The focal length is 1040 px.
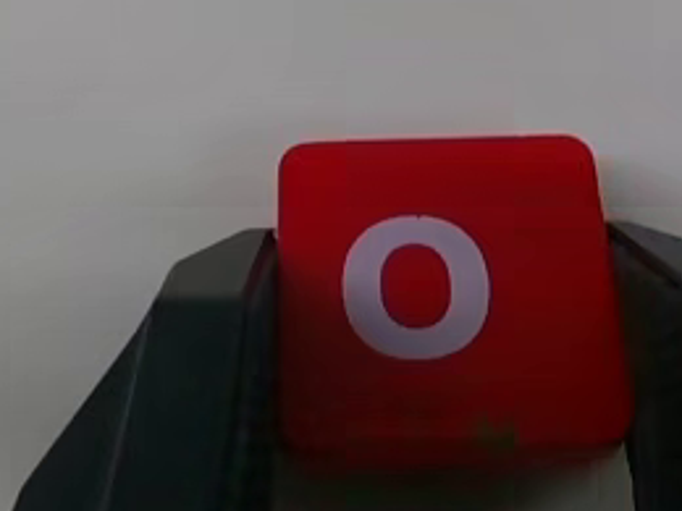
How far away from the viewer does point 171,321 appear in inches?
2.96

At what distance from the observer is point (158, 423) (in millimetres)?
67

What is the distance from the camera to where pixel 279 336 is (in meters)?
0.091

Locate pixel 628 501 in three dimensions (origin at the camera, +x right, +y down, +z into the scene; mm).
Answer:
(29, 25, 108)

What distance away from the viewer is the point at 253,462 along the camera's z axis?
7.1 centimetres

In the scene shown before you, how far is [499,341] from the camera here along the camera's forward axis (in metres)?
0.090

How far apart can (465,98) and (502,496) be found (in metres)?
0.047

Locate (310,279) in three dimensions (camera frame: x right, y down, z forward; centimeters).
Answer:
(-0.3, 0.2, 9.2)

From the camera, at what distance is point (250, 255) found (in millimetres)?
88

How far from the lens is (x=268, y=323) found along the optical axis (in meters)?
0.085

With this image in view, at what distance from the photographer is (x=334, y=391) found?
0.294 feet

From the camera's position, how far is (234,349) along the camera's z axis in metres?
0.073

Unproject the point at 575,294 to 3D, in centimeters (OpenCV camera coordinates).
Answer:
(2.1, 0.3, 9.2)
